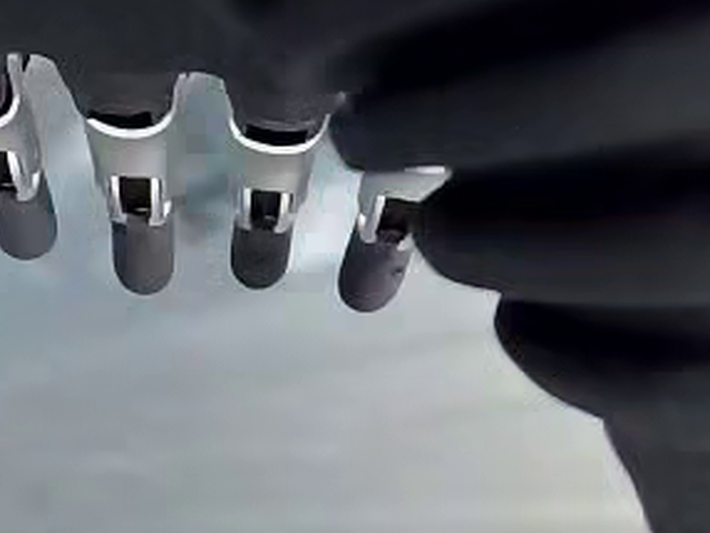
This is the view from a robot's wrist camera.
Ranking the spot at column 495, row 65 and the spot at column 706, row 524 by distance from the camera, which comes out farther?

the spot at column 706, row 524

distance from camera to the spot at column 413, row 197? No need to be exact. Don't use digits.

fourteen centimetres

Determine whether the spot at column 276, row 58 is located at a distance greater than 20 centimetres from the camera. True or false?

false

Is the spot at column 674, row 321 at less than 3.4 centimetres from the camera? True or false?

false

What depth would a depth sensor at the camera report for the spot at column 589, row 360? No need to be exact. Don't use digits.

nine centimetres

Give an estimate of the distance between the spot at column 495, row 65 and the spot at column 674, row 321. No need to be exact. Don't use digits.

three centimetres

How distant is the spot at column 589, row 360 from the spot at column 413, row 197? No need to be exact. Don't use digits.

six centimetres

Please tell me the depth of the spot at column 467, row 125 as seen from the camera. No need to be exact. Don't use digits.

seven centimetres

